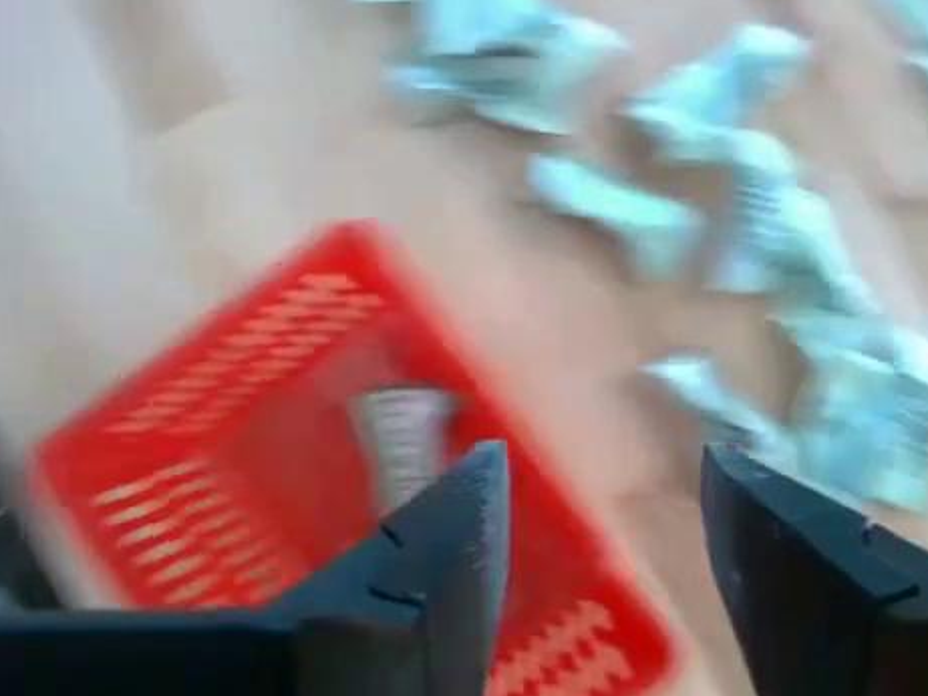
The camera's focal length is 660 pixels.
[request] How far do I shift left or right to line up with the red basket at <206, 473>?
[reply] 12.7 cm to the left.
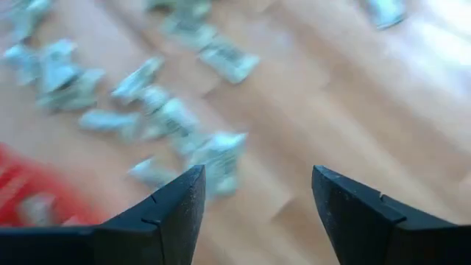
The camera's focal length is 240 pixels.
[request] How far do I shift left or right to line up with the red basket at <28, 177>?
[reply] 21.9 cm to the left.
